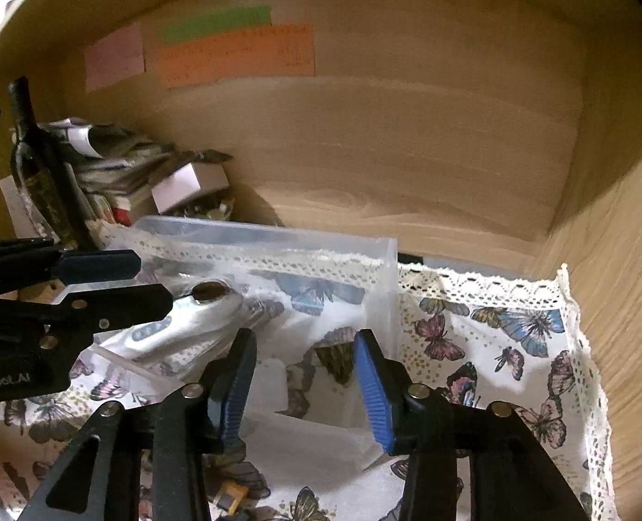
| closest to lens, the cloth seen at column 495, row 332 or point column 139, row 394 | Point column 139, row 394. |
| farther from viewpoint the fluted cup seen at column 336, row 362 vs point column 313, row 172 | Point column 313, row 172. |
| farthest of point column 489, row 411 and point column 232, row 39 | Point column 232, row 39. |
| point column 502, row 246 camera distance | 13 in. |
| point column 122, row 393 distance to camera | 7 in. |
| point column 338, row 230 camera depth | 15 in. |
